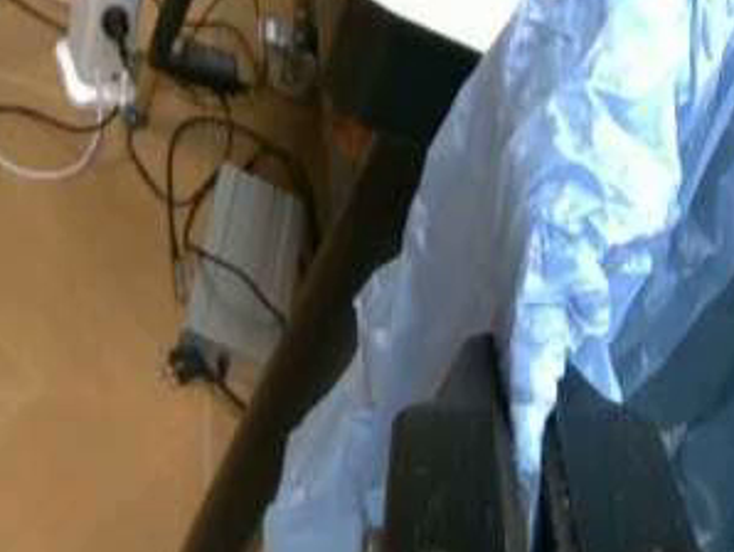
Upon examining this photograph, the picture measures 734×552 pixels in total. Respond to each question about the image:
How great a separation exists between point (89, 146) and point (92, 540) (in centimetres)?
45.6

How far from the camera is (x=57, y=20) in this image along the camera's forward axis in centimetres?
127.3

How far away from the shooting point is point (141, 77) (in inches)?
48.96

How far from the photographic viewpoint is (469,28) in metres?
0.264

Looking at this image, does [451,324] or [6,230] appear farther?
[6,230]

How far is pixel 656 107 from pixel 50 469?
910mm

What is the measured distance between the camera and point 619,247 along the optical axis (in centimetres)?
12.9

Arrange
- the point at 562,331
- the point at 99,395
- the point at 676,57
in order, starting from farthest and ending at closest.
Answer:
the point at 99,395 > the point at 676,57 > the point at 562,331

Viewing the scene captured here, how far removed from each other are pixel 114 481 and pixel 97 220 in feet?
0.981

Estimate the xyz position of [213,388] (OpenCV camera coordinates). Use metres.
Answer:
(-0.198, 0.112, 1.067)

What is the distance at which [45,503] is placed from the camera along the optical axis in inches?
35.70

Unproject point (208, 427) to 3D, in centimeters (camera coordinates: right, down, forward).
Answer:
(-20.0, 14.7, 103.5)

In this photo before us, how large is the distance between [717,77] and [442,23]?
11.3 centimetres

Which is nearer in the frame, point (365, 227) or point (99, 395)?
point (365, 227)

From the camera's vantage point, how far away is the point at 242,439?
1.609ft

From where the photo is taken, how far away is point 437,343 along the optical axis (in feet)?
0.524

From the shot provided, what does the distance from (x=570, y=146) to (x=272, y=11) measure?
139.6cm

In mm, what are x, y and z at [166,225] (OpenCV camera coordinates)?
(-278, -50, 1166)

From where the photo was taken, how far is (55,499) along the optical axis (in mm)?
914

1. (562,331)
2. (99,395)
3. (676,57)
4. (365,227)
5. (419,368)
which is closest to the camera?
(562,331)

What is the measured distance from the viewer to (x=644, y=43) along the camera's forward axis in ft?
0.451

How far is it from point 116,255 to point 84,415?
0.194m

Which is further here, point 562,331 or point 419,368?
point 419,368
